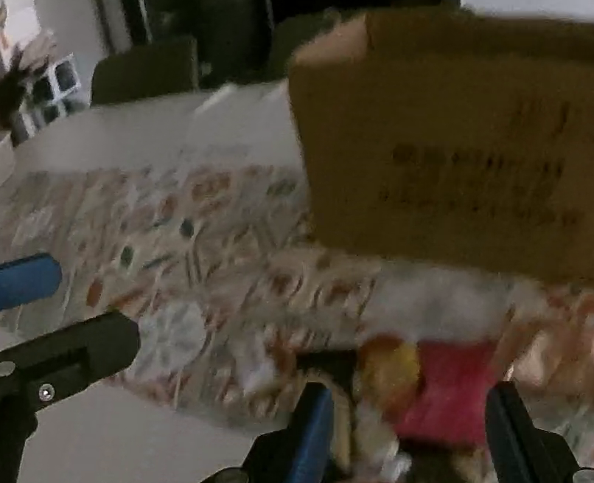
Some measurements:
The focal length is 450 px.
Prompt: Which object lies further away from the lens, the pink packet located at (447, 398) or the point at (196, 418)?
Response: The point at (196, 418).

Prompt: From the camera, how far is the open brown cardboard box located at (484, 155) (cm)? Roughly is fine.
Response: 24 centimeters.

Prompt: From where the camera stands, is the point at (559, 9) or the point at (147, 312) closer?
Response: The point at (147, 312).

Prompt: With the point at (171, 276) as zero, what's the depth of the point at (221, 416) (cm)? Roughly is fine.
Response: -12 centimeters.

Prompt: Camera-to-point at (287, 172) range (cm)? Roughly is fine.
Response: 48 centimeters.

